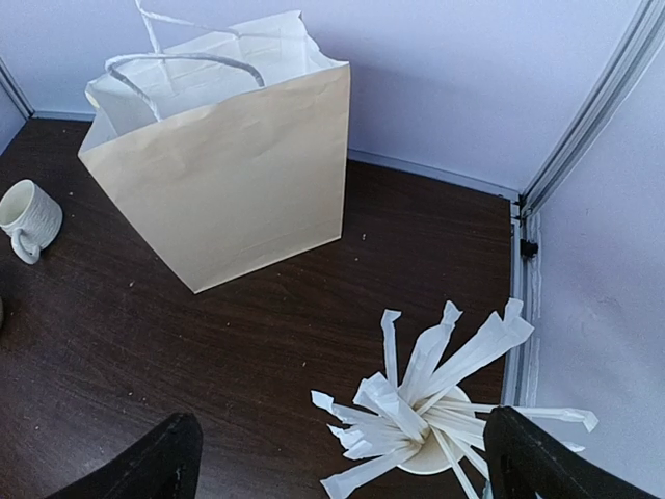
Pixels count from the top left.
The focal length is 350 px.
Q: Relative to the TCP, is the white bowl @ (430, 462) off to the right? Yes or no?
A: Yes.
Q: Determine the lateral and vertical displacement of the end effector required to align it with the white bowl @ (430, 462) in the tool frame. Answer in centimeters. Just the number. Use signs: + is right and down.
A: (7.8, 18.7)
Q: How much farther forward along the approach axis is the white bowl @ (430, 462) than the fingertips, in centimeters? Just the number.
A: 10.1
